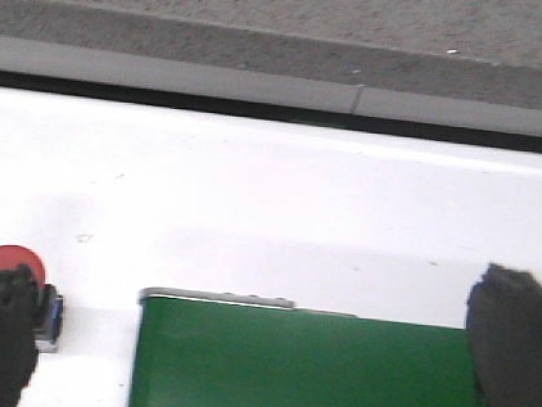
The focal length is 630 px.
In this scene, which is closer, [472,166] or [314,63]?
[314,63]

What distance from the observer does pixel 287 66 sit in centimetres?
42.2

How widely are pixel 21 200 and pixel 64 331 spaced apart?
99 mm

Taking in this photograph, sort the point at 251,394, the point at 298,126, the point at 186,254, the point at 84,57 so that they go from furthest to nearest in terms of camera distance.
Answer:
the point at 298,126 → the point at 84,57 → the point at 186,254 → the point at 251,394

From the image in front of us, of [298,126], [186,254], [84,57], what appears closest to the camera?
[186,254]

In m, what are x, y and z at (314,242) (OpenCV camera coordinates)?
(0.029, 0.026, 0.429)

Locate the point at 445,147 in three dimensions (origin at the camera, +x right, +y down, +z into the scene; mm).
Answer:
(135, -44, 491)

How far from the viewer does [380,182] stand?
46.4cm

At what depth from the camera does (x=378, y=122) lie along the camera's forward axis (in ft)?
1.62

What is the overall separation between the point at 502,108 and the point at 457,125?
3.6 cm

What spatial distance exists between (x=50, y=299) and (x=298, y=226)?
0.17 meters

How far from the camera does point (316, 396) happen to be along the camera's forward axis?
1.023 feet

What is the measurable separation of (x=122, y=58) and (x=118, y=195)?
0.10 meters

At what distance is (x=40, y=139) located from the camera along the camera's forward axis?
0.45m

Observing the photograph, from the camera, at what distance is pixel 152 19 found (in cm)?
39.4

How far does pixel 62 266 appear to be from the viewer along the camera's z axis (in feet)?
1.30

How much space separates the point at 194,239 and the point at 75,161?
0.10 m

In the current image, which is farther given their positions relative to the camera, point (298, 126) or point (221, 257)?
point (298, 126)

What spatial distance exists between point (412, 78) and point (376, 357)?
19.5 centimetres

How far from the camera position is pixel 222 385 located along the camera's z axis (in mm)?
307

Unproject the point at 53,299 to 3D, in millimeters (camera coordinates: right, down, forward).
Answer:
(-121, 53, 353)

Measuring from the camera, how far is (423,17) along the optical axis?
1.396 feet

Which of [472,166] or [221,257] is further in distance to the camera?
[472,166]
